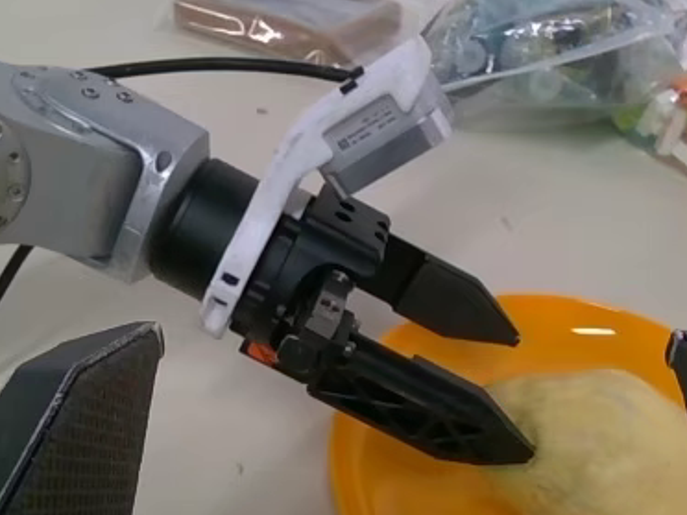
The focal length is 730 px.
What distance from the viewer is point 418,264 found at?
0.303 meters

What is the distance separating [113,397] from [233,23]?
0.600 m

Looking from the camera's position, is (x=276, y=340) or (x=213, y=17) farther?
(x=213, y=17)

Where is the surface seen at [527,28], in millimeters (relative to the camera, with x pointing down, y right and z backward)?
(-151, 121, -500)

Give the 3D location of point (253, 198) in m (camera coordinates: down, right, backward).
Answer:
(-0.018, -0.028, -0.230)

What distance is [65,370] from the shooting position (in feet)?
0.237

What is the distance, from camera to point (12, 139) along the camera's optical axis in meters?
0.206

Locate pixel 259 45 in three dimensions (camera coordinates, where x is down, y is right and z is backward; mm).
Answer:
(-181, -73, -634)

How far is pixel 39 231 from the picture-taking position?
22.7cm

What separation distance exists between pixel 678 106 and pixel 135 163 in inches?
15.97

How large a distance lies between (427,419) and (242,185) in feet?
0.335

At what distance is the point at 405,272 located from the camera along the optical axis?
305 mm

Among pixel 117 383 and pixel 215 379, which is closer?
pixel 117 383

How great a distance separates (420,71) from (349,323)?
82 millimetres

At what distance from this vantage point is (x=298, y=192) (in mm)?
248

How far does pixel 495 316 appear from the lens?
1.022 feet

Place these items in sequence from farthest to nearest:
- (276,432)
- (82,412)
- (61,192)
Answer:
(276,432) > (61,192) > (82,412)

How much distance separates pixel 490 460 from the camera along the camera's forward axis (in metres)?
0.261

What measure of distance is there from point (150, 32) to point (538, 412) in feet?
1.765

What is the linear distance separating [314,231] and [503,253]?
0.227 meters

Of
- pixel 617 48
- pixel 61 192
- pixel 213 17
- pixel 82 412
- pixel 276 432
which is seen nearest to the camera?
pixel 82 412

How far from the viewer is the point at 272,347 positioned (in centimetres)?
24.6

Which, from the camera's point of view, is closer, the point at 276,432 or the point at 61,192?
the point at 61,192
